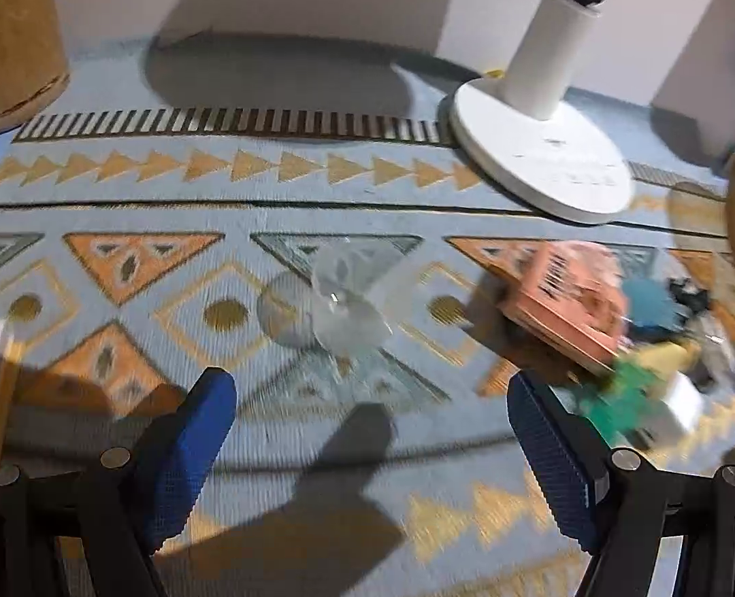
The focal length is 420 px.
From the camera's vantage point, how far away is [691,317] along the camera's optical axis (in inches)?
7.46

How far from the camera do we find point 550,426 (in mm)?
88

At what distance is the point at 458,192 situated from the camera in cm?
24.3

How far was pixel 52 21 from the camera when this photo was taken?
0.18 metres

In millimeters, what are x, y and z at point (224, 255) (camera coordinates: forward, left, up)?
(185, 66, 19)

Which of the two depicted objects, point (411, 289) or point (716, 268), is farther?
point (716, 268)

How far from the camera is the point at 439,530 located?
5.53 inches

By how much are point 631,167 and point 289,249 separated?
0.33 metres

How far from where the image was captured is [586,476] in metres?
0.07

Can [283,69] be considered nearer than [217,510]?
No

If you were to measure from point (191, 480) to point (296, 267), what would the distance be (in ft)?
0.40

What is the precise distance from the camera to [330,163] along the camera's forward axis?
0.23 meters

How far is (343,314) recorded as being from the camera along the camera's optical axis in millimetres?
183

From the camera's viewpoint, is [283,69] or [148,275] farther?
[283,69]

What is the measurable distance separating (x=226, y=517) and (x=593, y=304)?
0.582 feet

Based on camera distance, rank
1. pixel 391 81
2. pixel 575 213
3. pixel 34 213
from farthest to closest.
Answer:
pixel 391 81 → pixel 575 213 → pixel 34 213

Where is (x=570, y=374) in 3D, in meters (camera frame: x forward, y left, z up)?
(0.190, -0.101, -0.040)

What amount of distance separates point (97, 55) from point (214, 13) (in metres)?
0.11

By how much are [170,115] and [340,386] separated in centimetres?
20.1

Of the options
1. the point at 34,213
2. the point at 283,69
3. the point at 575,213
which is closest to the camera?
the point at 34,213

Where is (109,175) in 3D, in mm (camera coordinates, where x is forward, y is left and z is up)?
(194, 144, 65)

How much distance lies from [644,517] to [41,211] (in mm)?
267

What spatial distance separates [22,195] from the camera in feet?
0.57
